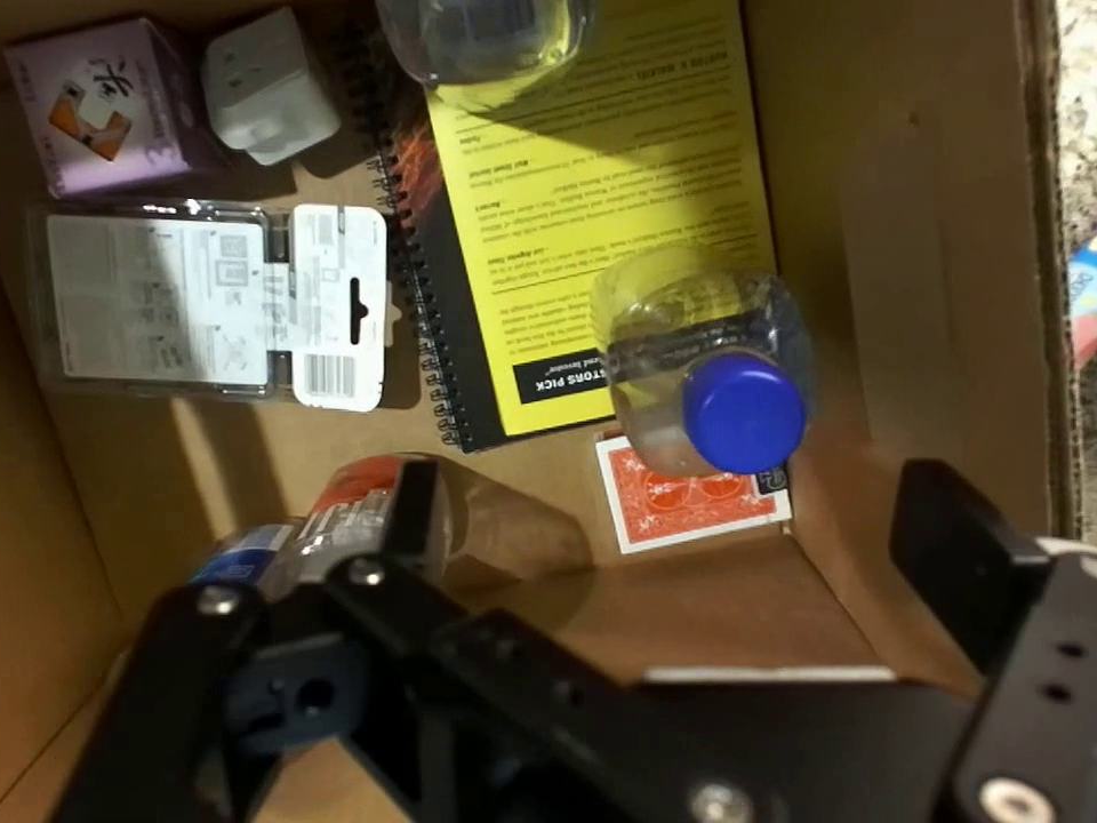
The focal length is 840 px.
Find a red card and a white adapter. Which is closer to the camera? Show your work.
Red card: at (662, 503), depth ≈ 44.0 cm
White adapter: at (267, 86), depth ≈ 35.0 cm
Compare the depths: 35.0 < 44.0
Closer: white adapter
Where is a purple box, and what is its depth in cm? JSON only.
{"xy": [107, 109], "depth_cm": 34.8}
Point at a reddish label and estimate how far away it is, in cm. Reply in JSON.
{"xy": [353, 514], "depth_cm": 36.2}
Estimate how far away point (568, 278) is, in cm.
38.5
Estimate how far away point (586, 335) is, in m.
0.392
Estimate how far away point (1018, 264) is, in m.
0.181
